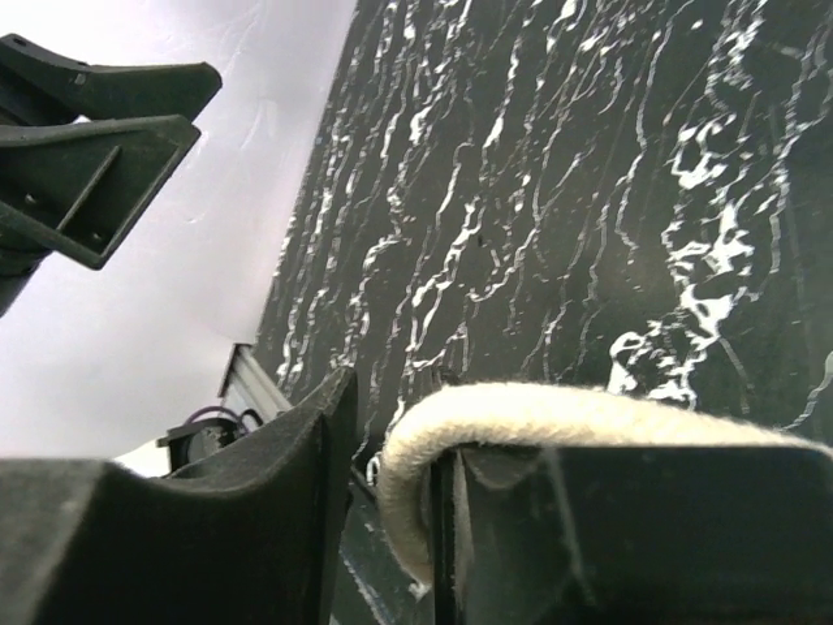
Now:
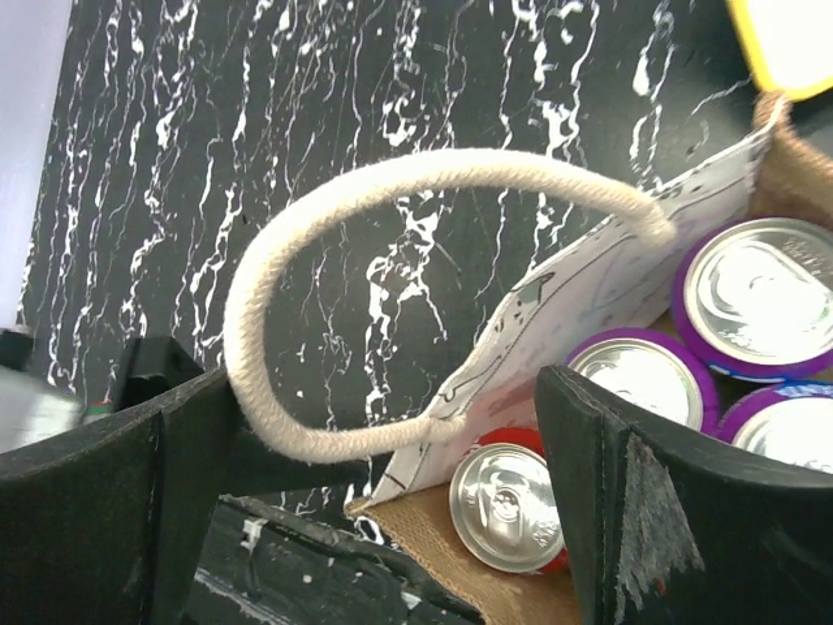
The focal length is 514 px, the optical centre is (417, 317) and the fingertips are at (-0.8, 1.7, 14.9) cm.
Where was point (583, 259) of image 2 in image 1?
out of view
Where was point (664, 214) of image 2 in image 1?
out of view
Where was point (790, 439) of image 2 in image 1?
out of view
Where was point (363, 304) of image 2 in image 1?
[600, 383]
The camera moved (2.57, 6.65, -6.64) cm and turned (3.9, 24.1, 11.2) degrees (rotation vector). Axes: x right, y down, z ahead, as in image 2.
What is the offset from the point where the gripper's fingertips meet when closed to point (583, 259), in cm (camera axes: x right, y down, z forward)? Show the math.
In image 1: out of view, so can't triangulate
Estimated depth ≈ 19.4 cm
Right of the camera = (x - centre x) × depth / focal length = (583 - 417) × 19.4 / 514 = 6.3 cm
Down from the camera = (y - centre y) × depth / focal length = (259 - 317) × 19.4 / 514 = -2.2 cm
Offset = (right, down, depth) - fingertips = (6.3, -2.2, 19.4) - (-0.8, 1.7, 14.9) = (7.1, -3.9, 4.5) cm
Between the fingers? no
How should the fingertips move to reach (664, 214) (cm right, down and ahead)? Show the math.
In image 1: out of view, so can't triangulate
Estimated depth ≈ 17.8 cm
Right of the camera = (x - centre x) × depth / focal length = (664 - 417) × 17.8 / 514 = 8.6 cm
Down from the camera = (y - centre y) × depth / focal length = (214 - 317) × 17.8 / 514 = -3.6 cm
Offset = (right, down, depth) - fingertips = (8.6, -3.6, 17.8) - (-0.8, 1.7, 14.9) = (9.4, -5.3, 2.9) cm
Between the fingers? no
